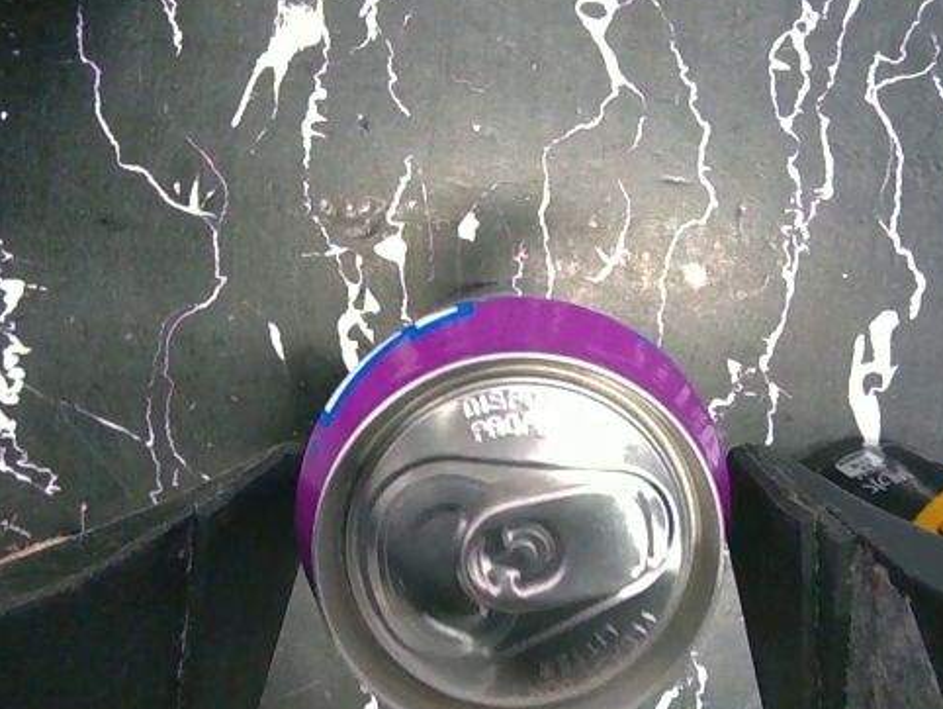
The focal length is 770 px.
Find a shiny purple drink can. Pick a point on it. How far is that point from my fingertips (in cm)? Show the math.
Where the fingertips would meet: at (519, 458), depth ≈ 14.9 cm
Shiny purple drink can: at (513, 510), depth ≈ 10.1 cm
Ahead = object depth − fingertip depth = 10.1 − 14.9 = -4.8 cm
Right of the fingertips ≈ 0.2 cm
Down from the fingertips ≈ 0.1 cm
Total distance = √(ahead² + right² + down²) = √((-4.8)² + 0.2² + 0.1²) = 4.8 cm
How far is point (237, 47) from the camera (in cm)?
19.3
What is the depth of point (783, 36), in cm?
20.7
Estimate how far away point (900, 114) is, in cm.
21.3
